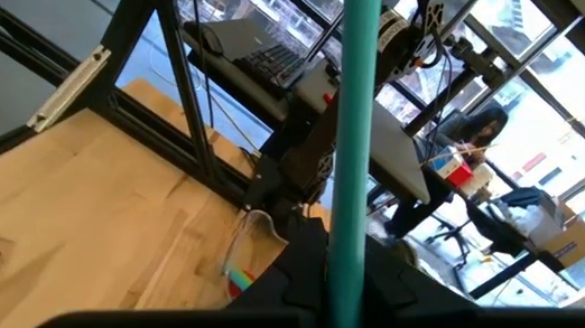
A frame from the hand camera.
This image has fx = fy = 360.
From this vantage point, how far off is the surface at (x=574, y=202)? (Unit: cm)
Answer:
Around 375.9 centimetres.
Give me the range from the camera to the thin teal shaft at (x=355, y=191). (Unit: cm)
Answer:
About 7.3 centimetres.
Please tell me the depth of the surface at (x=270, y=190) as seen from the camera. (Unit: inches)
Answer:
Approximately 27.0 inches.
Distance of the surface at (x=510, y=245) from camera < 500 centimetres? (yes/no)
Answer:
Yes.
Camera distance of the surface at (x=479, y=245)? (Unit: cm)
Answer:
The camera is 353.7 centimetres from the surface at (x=479, y=245).
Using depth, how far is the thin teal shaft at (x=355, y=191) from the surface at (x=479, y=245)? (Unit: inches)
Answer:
~157.4 inches
